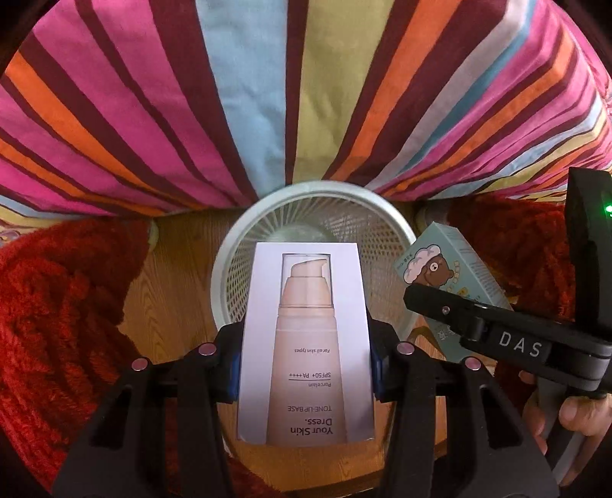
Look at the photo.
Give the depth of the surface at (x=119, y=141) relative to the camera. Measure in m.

0.092 metres.

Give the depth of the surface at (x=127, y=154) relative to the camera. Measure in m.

0.106 metres.

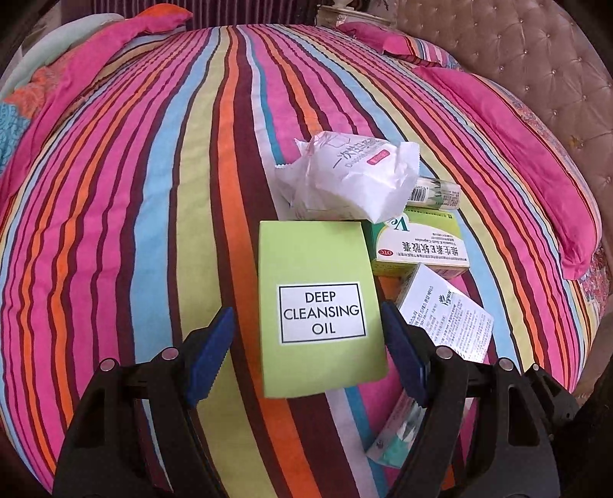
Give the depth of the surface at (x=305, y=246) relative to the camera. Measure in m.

0.113 metres.

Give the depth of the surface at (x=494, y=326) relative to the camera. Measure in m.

0.156 metres.

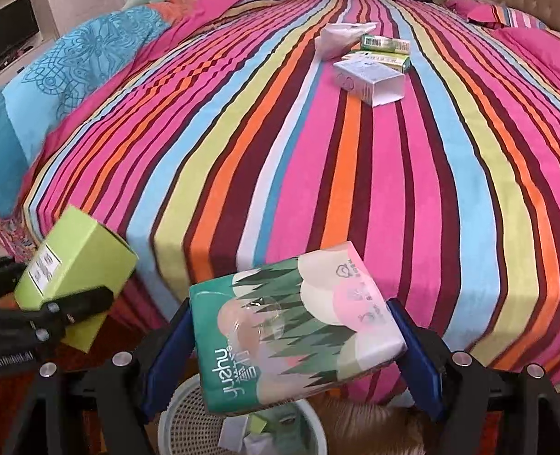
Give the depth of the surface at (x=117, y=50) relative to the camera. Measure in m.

0.490 metres.

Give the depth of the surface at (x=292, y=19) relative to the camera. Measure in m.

0.639 metres.

